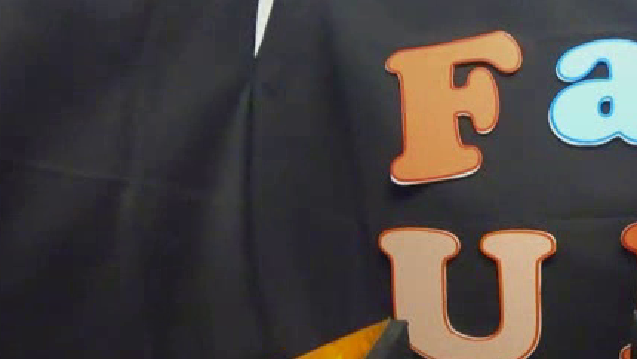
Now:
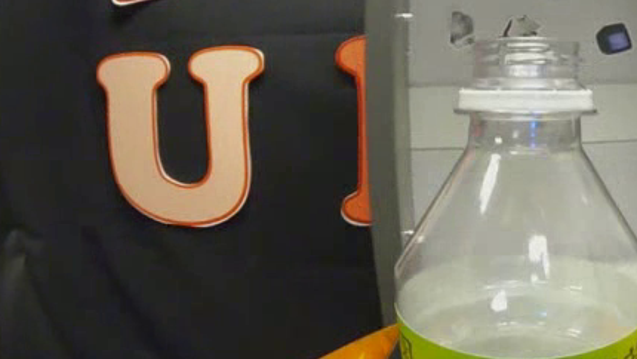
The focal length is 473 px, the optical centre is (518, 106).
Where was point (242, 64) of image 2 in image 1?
[535, 246]
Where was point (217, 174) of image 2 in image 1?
[507, 331]
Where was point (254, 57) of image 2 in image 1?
[546, 240]
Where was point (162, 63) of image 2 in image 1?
[451, 240]
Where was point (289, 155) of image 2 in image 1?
[577, 315]
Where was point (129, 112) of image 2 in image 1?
[416, 277]
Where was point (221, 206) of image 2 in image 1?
[508, 355]
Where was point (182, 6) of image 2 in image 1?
[465, 188]
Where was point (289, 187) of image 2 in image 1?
[575, 340]
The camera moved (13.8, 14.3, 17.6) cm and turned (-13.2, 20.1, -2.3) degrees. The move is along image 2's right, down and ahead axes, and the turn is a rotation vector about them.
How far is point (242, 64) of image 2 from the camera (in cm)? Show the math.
Same point in image 1: (535, 246)
Lens distortion: too large to triangulate
Depth ≈ 59.1 cm
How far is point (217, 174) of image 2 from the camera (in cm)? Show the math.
Same point in image 1: (507, 331)
Lens distortion: too large to triangulate
Depth ≈ 57.8 cm
